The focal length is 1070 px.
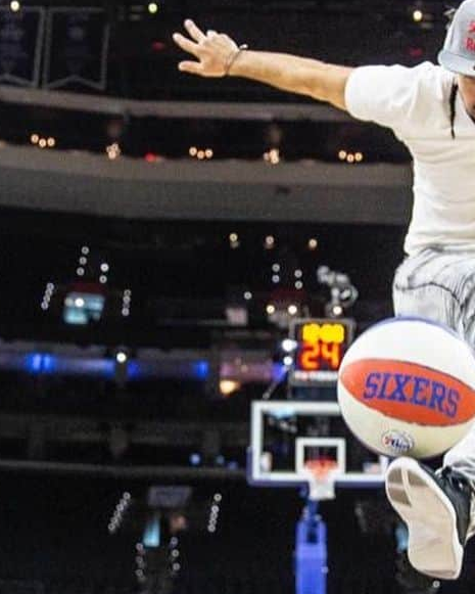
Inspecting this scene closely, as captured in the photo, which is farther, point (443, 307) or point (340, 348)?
point (340, 348)

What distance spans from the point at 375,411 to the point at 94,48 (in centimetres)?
2374

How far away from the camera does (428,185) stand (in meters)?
3.55

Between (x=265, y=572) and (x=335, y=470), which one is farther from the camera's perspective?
(x=265, y=572)

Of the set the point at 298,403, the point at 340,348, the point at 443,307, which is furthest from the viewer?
the point at 298,403

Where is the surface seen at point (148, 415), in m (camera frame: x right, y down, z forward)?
(-2.72, 3.68, 33.13)

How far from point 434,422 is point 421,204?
104 cm

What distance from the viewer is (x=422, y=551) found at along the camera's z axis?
9.47 feet

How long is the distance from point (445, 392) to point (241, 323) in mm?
31587

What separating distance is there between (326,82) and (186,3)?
23330 millimetres

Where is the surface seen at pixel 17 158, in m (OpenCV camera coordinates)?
(-6.08, -3.80, 30.97)

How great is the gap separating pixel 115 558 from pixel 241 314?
8.57 m

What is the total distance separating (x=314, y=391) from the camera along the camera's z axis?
1210cm

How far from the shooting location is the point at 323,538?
18087 millimetres

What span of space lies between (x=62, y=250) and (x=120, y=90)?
6.38m

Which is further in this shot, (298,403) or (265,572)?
(265,572)

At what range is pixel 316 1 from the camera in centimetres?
2454

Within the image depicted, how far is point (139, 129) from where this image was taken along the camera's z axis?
30.8 m

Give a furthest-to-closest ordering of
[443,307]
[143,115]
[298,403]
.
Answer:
[143,115], [298,403], [443,307]

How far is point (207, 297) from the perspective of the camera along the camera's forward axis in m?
35.2

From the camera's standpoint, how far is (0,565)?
103 feet

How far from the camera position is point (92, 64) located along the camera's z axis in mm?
25413

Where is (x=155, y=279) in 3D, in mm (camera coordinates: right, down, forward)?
(-2655, -533, 35739)
